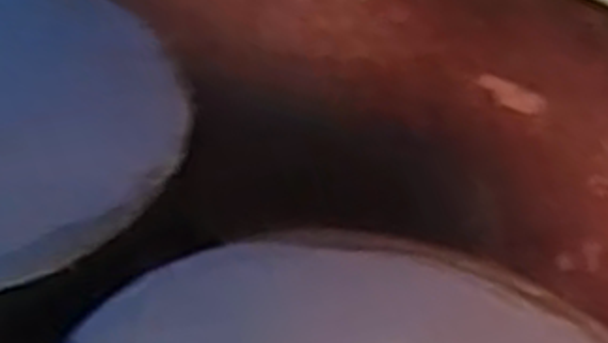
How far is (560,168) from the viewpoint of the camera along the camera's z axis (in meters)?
1.058

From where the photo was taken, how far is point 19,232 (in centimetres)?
80.9

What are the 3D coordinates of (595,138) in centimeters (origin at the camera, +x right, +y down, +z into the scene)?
(21.8, -2.5, 102.5)

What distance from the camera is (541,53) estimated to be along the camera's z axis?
101.0 cm

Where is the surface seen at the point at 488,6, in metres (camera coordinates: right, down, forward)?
(0.138, -0.123, 1.012)

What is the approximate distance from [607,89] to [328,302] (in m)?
0.321

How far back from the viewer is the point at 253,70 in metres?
1.186

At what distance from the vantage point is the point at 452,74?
1057 millimetres

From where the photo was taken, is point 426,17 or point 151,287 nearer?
point 151,287

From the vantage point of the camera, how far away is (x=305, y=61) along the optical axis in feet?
3.740

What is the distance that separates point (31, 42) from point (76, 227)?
17.1 cm

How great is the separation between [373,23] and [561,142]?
173mm

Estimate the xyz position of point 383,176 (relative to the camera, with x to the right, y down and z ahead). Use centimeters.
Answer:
(6.7, 0.4, 115.2)

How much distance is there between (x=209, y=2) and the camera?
1.173 metres

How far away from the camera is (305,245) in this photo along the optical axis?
33.10 inches

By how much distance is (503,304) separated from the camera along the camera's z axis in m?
0.813

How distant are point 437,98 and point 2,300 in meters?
0.428

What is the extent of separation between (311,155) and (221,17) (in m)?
0.145

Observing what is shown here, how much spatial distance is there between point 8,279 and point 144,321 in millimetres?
88
